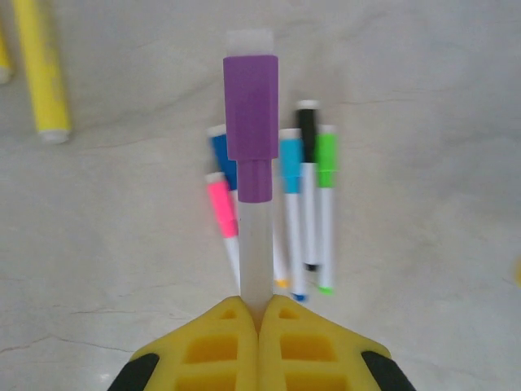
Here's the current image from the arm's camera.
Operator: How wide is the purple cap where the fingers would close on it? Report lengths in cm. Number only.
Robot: 1.2
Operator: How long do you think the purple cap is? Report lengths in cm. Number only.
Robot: 3.2
